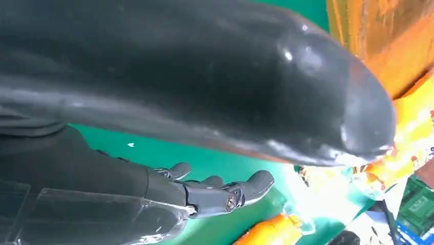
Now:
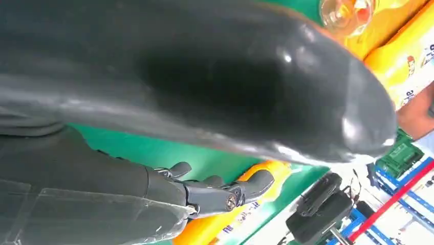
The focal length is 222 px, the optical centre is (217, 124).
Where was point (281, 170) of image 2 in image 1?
[290, 230]
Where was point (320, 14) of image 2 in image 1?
hidden
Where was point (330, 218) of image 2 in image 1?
out of view
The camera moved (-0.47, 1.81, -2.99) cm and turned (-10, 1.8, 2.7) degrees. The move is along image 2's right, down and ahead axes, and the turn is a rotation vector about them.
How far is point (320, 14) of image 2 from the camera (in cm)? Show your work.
In image 1: hidden, so can't triangulate
Estimated depth: about 30.2 cm
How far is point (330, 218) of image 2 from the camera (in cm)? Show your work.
In image 1: out of view, so can't triangulate
Estimated depth: about 81.2 cm
